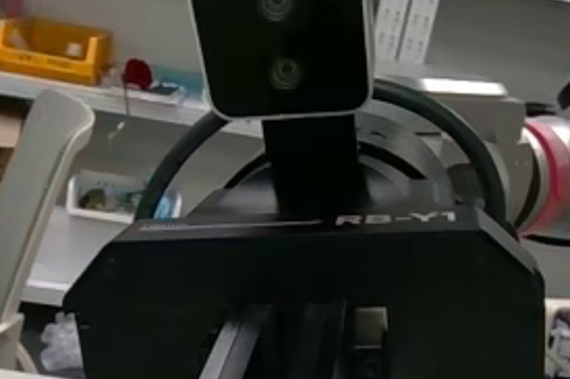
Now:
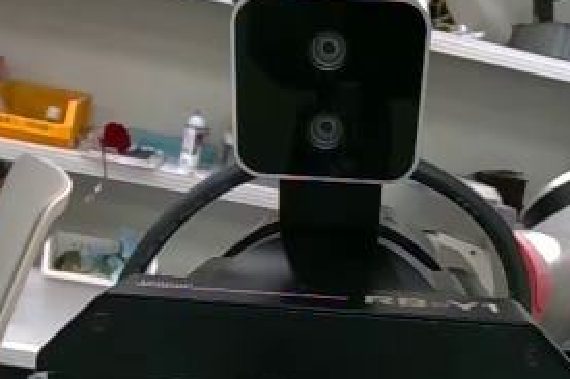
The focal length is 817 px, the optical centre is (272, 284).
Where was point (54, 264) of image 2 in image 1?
[79, 202]
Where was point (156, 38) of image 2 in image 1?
out of view
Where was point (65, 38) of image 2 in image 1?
out of view
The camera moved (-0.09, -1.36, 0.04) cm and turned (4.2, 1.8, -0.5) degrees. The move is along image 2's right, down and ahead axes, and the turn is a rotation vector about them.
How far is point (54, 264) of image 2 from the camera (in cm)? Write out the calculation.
Match in image 1: (79, 202)
Lens distortion: small
Corrected for the turn = (79, 202) rotated by (-4.2, -1.8, 0.5) degrees = (53, 260)
Shift in y = 260 − 264 = -4 px, too small to triangulate
Estimated depth ≈ 269.9 cm
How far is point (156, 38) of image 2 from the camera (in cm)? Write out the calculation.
Match in image 1: out of view, so can't triangulate
Estimated depth ≈ 281.7 cm
